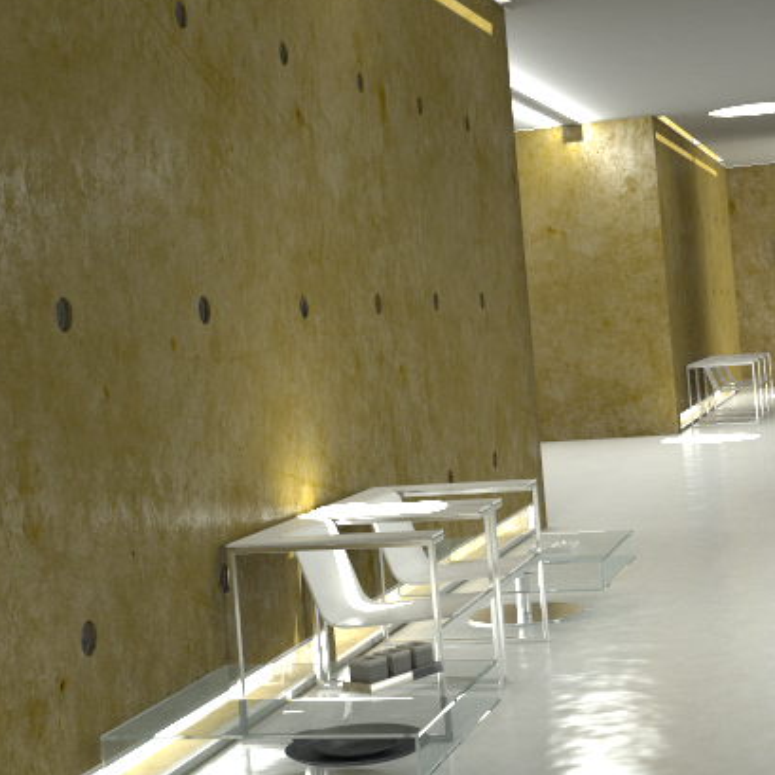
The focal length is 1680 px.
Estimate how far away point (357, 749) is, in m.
4.611
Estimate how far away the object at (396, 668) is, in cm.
496.7
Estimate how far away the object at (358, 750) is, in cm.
462.4
